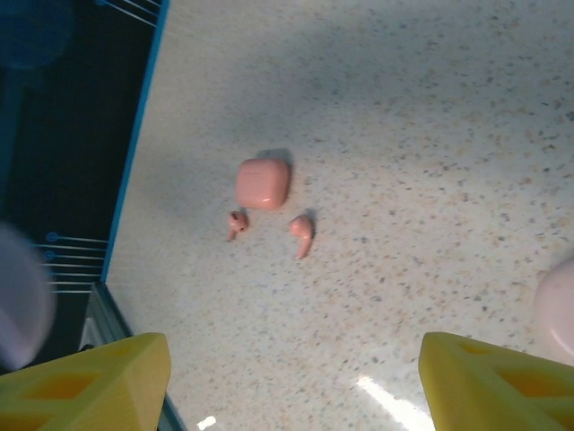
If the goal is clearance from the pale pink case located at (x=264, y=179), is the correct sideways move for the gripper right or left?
Right

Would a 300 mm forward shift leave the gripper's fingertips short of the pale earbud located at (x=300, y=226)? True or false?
False

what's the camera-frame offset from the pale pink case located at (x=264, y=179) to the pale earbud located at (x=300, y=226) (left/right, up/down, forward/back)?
29 mm right, 38 mm down, 29 mm back

